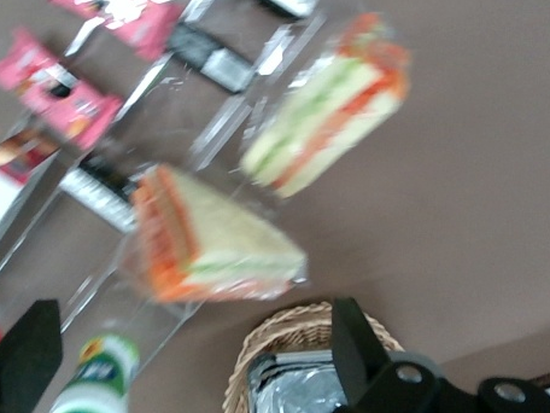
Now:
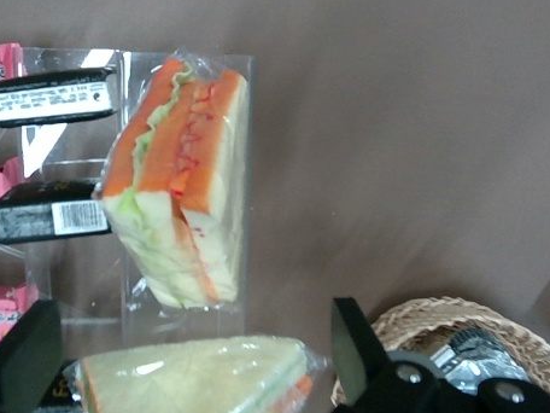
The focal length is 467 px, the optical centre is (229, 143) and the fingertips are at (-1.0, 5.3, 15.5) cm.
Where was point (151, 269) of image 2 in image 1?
[286, 125]
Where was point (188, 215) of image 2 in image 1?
[379, 96]
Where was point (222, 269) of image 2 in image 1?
[328, 157]
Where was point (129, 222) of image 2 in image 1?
[331, 74]
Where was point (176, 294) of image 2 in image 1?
[265, 160]
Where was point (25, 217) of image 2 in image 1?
[191, 46]
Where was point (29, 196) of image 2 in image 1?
[204, 33]
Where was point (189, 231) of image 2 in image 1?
[359, 108]
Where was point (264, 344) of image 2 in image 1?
[282, 239]
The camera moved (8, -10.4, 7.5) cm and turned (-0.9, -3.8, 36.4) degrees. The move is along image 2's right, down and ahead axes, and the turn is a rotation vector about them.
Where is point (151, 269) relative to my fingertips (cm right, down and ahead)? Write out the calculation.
Match in image 1: (286, 125)
Lens distortion: small
With the camera's turn undone = (286, 125) rotated by (0.9, 3.8, -36.4) degrees = (291, 78)
Disparity in y = 78 − 269 = -191 px
Pixels from centre = 78 − 143 = -65 px
Depth = (focal length × move down − pixels from centre × move ahead) / disparity = (467 × (-10.4) − (-65) × 7.5) / (-191) = (-4856.8 − (-487.5)) / (-191) = -4369.3 / (-191) = 22.9 cm
Right of the camera = (x − centre x) × depth / focal length = (151 − 229) × 22.9 / 467 = -3.8 cm
Down from the camera = (y − centre y) × depth / focal length = (269 − 143) × 22.9 / 467 = 6.2 cm
From the fingertips = (right, down, depth) − fingertips = (-3.8, 6.2, 22.9) − (-1.0, 5.3, 15.5) = (-2.8, 0.9, 7.4) cm
Is that point where the fingertips would close? no
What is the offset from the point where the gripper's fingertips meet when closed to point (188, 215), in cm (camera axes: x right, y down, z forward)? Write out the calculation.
Match in image 1: (379, 96)
Lens distortion: small
With the camera's turn undone = (379, 96) rotated by (0.9, 3.8, -36.4) degrees = (351, -3)
Disparity in y = -3 − 215 = -218 px
Pixels from centre = -3 − 143 = -146 px
Depth = (focal length × move down − pixels from centre × move ahead) / disparity = (467 × (-10.4) − (-146) × 7.5) / (-218) = (-4856.8 − (-1095)) / (-218) = -3761.8 / (-218) = 17.3 cm
Right of the camera = (x − centre x) × depth / focal length = (188 − 229) × 17.3 / 467 = -1.5 cm
Down from the camera = (y − centre y) × depth / focal length = (215 − 143) × 17.3 / 467 = 2.7 cm
From the fingertips = (right, down, depth) − fingertips = (-1.5, 2.7, 17.3) − (-1.0, 5.3, 15.5) = (-0.5, -2.6, 1.8) cm
Is that point where the fingertips would close? no
